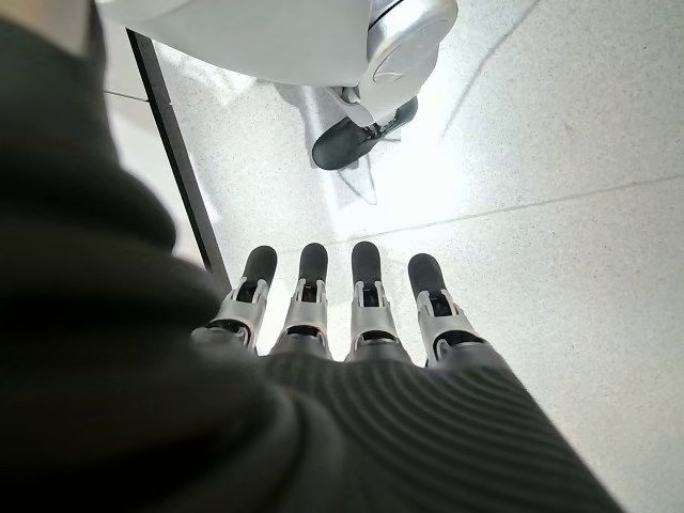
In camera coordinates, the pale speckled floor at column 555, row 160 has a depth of 0.475 meters.
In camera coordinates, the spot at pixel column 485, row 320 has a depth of 0.564 meters.
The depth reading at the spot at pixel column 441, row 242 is 0.541 meters.
